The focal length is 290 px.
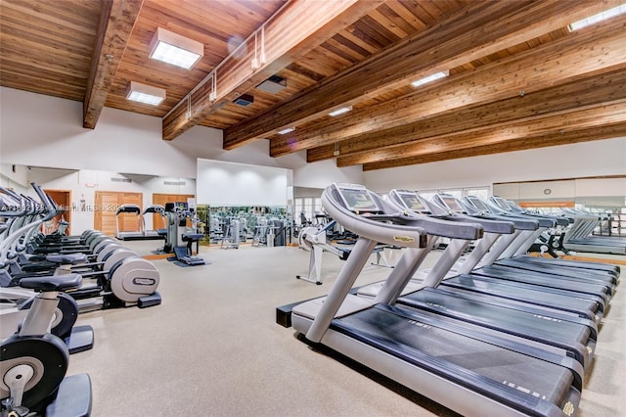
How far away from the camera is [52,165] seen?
6.55 m

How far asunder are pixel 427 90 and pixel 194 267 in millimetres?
5914

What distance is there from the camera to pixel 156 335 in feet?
9.15

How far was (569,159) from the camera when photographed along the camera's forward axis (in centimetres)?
866

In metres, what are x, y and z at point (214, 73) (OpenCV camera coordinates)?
(-1.71, -2.34, 5.11)

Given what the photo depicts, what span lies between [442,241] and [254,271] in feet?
25.3

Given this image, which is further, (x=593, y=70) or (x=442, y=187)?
(x=442, y=187)

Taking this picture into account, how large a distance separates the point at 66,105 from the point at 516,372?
9161mm

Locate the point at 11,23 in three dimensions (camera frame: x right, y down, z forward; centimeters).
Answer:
(-410, -251, 399)

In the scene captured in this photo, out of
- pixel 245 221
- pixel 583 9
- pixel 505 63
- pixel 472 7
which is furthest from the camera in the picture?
pixel 245 221

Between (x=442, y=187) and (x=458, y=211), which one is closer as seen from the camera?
(x=458, y=211)

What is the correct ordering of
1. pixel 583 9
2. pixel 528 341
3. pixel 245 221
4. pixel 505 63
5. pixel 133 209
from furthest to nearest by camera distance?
1. pixel 245 221
2. pixel 133 209
3. pixel 505 63
4. pixel 583 9
5. pixel 528 341

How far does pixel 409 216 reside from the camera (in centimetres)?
238

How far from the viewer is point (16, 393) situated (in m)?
1.45

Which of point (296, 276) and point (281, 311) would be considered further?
point (296, 276)

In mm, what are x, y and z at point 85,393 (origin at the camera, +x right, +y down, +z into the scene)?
(-1318, 1069, 1699)

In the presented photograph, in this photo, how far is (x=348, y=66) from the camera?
4.93 metres

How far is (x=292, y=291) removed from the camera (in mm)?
4273

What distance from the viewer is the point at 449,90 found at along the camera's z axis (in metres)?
5.36

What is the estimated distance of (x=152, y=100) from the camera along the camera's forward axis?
246 inches

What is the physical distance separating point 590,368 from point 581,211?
296 inches

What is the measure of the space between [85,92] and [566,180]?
12931mm

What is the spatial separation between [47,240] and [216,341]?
18.7 ft
